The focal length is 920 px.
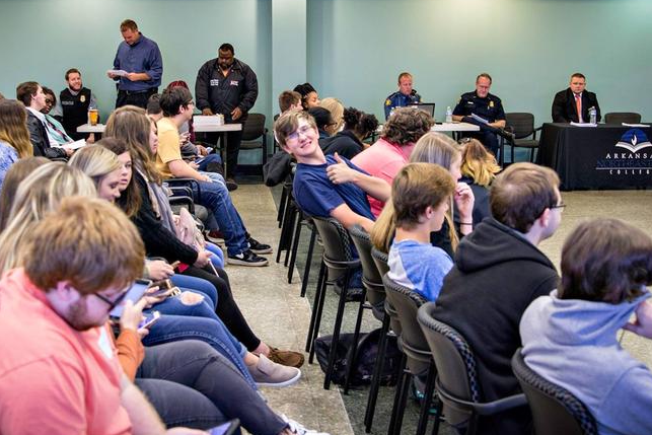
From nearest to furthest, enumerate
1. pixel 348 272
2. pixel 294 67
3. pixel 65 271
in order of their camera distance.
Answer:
1. pixel 65 271
2. pixel 348 272
3. pixel 294 67

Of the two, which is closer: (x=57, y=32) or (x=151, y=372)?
(x=151, y=372)

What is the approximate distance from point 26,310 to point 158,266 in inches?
71.0

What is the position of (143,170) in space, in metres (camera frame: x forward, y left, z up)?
(4.14, 0.82, 0.21)

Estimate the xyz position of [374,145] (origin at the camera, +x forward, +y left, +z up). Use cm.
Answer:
(505, -27, 40)

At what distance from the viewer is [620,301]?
2.19m

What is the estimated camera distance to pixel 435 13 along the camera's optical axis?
1215cm

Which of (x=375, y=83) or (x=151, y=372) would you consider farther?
(x=375, y=83)

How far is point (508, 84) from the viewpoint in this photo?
12425 millimetres

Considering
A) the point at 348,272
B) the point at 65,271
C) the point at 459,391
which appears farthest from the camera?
the point at 348,272

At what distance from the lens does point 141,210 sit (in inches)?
159

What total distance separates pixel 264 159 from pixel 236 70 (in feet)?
4.11

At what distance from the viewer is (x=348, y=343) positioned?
14.6 feet

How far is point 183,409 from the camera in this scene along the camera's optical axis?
8.28ft

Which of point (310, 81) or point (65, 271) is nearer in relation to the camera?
point (65, 271)

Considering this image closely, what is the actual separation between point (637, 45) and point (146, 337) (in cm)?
1102

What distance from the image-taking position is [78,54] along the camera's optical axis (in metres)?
11.7

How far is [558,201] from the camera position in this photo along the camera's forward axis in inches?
109

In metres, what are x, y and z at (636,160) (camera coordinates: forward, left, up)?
(10.76, -3.61, 0.66)

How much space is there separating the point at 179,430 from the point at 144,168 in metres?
2.36

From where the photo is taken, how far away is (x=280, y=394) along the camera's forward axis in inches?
160

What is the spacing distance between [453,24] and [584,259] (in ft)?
34.2

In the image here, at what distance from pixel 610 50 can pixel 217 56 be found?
537 centimetres
